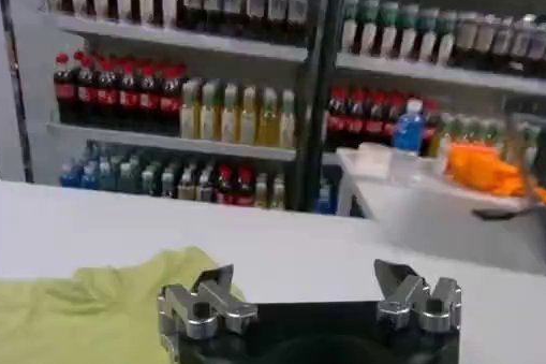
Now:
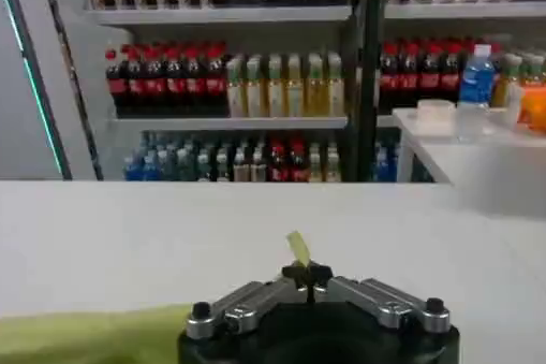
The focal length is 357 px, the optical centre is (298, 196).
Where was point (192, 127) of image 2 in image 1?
[140, 142]
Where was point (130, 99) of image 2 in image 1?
[77, 106]
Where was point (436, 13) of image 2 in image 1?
[382, 68]
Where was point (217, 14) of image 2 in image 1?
[179, 37]
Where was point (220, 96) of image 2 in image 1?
[173, 115]
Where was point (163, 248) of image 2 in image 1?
[86, 255]
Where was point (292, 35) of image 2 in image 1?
[251, 68]
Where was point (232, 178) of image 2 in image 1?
[176, 197]
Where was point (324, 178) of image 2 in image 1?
[268, 207]
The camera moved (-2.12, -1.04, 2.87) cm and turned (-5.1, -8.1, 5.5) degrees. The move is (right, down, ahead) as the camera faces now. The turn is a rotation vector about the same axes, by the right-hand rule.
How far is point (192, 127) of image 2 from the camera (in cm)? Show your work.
In image 1: (140, 142)
Lens distortion: small
With the camera's turn undone = (140, 142) rotated by (5.1, 8.1, -5.5) degrees = (190, 125)
Shift in x = 190 − 192 = -2 px, too small to triangulate
Depth ≈ 130.7 cm
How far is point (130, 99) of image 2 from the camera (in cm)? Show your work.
In image 1: (77, 106)
Lens distortion: small
With the camera's turn undone = (77, 106) rotated by (5.1, 8.1, -5.5) degrees = (129, 98)
Shift in x = 129 − 130 = -1 px, too small to triangulate
Depth ≈ 130.0 cm
